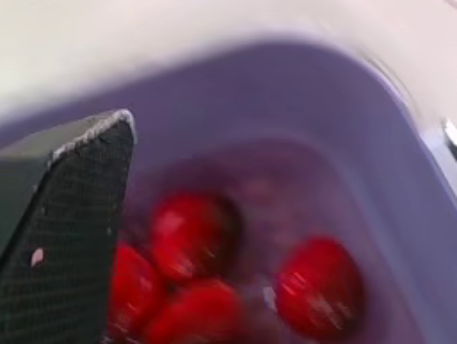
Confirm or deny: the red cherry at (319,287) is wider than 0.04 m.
No
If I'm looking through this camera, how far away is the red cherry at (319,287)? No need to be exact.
0.21 m
